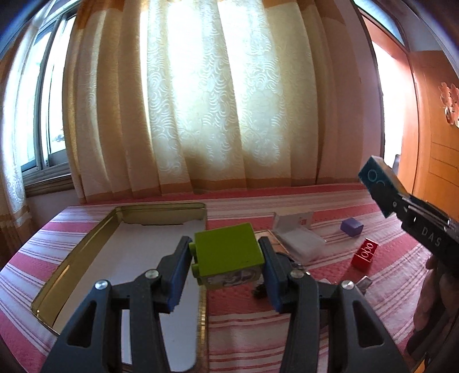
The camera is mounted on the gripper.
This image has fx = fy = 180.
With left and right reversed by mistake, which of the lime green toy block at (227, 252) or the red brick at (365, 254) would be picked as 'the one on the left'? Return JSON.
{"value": "the red brick"}

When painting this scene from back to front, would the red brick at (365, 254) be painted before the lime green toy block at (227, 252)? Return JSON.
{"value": "yes"}

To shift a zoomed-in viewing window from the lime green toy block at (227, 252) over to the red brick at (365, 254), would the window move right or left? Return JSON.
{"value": "right"}

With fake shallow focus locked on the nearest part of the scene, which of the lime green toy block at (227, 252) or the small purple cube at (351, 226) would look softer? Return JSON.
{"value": "the small purple cube"}

